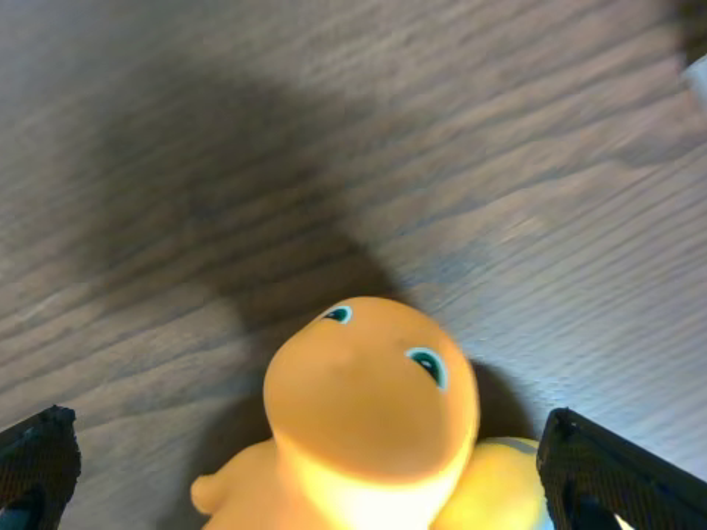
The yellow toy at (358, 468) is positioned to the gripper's right.
